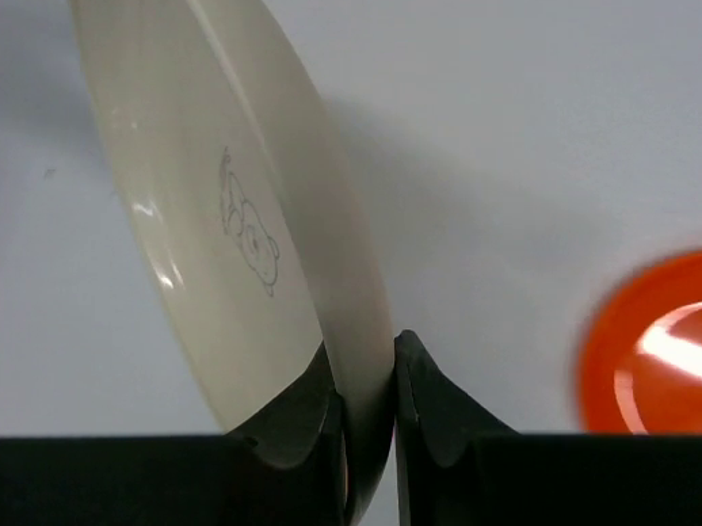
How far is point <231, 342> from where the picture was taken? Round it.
0.22 metres

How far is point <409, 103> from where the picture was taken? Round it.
0.35 metres

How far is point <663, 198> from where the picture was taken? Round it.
0.29 metres

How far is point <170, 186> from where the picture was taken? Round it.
0.22 metres

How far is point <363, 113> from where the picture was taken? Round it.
0.36 metres

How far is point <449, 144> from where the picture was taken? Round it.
0.34 metres

